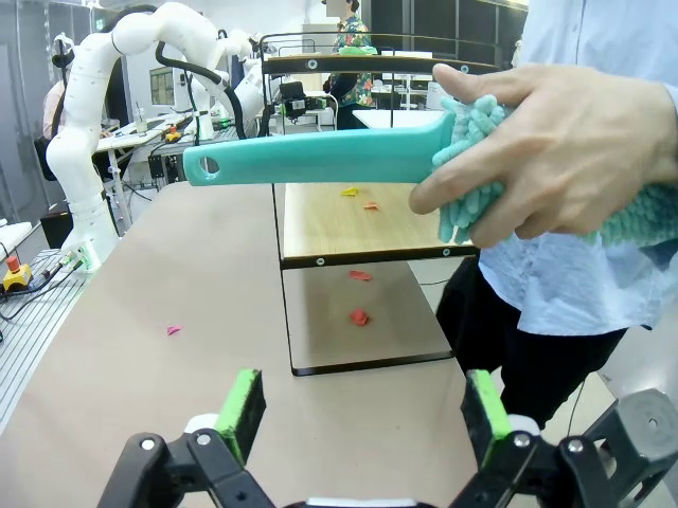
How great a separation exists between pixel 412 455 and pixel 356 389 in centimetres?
10.5

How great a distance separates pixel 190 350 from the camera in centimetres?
50.5

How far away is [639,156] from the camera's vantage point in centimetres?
14.3

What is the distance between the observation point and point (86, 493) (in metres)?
0.310

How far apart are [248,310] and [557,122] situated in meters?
0.493

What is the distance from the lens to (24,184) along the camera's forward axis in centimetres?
269.0

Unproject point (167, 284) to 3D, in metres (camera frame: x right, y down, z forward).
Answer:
(-0.296, 0.036, 0.671)

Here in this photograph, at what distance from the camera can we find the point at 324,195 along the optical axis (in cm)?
48.3

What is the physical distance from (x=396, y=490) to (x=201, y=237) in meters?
0.680

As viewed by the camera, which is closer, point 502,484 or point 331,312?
point 502,484

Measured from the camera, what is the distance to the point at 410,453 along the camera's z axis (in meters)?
0.331

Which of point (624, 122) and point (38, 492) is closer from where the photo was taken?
point (624, 122)

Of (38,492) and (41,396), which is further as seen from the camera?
(41,396)

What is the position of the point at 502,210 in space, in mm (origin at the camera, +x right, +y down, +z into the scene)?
(86, -27, 176)

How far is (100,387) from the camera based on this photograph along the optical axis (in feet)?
1.492

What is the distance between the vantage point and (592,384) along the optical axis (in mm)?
1204

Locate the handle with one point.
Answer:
[319, 158]

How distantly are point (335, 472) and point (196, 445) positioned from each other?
276 mm
